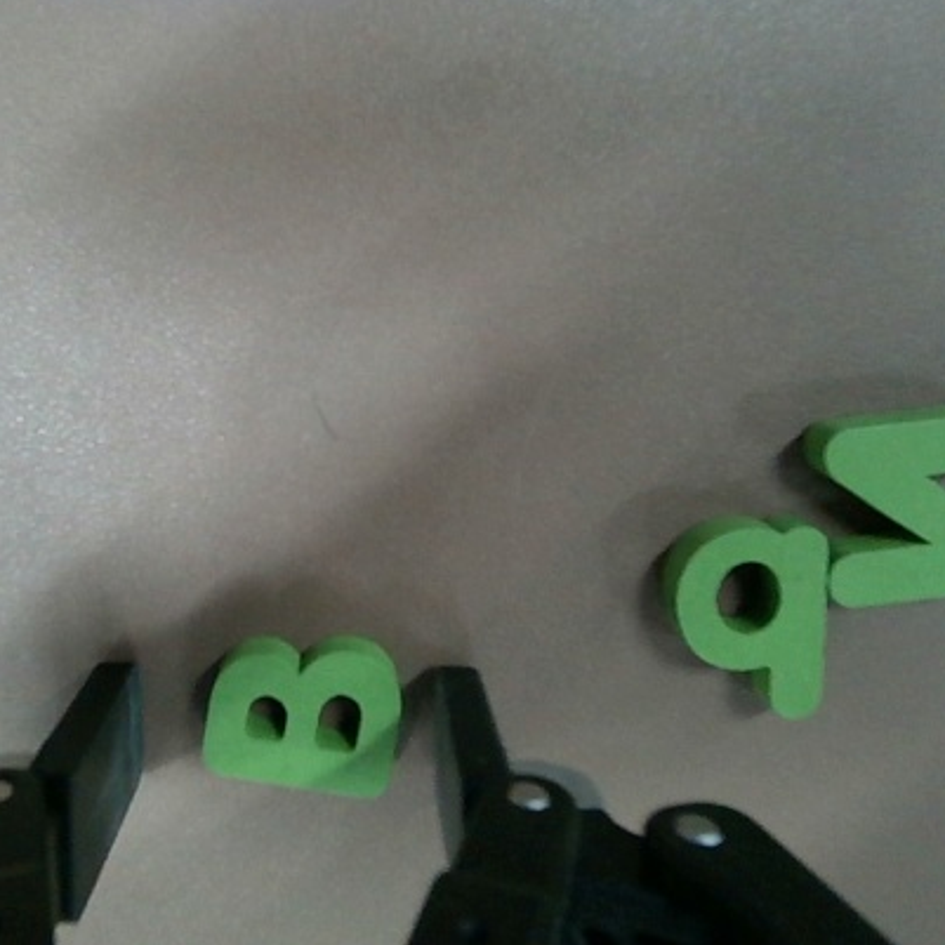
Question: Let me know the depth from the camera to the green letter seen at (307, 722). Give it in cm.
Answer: 14.9

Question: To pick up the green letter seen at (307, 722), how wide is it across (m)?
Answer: 0.031

